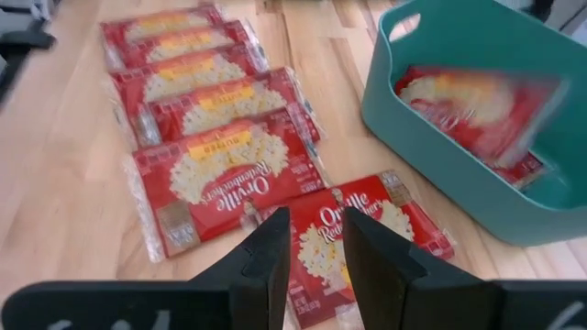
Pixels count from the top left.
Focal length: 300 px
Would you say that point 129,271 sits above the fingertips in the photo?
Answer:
No.
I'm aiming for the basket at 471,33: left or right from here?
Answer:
Right.
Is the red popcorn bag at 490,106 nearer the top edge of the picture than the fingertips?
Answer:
Yes.
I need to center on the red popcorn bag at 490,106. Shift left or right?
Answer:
Right.
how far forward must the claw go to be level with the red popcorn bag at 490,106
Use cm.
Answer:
21.5 cm.
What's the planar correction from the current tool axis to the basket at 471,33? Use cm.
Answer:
Right by 20.9 cm and up by 8.2 cm.
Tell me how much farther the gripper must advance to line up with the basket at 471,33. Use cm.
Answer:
29.9 cm.
